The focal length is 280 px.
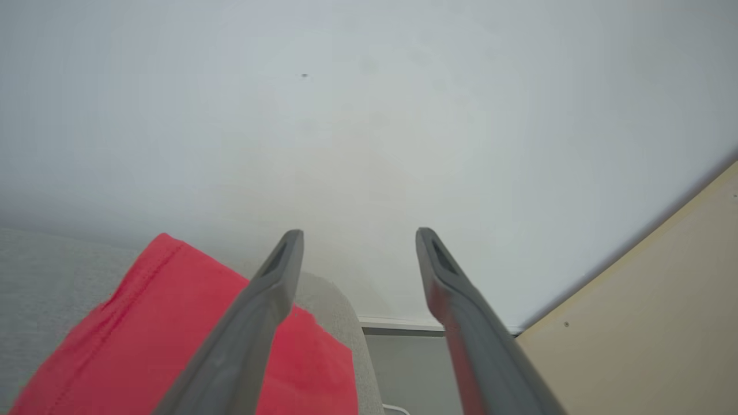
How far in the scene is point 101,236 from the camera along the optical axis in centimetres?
42.0

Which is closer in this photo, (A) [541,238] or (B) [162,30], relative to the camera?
(B) [162,30]

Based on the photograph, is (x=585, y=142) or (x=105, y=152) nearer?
(x=105, y=152)

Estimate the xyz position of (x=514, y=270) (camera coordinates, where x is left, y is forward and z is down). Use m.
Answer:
(-0.293, 0.573, 0.085)

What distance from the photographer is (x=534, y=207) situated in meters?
0.473

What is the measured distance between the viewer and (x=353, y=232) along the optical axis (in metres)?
0.476

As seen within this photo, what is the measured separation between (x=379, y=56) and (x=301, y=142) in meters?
0.139

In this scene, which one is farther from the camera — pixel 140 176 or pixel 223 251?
pixel 223 251

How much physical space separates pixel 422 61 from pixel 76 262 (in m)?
0.427

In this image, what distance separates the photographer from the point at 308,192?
0.418m

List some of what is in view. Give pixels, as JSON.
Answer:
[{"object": "counter", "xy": [34, 271]}]

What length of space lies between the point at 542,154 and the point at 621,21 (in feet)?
0.568

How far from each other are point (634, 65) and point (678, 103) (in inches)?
4.61

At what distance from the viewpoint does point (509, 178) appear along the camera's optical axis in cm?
43.6

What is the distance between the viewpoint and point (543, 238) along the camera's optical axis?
0.520m

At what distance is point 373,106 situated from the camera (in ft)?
1.167

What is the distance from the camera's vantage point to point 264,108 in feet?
1.133

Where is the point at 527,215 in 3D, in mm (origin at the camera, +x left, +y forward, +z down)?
(-269, 481, -21)
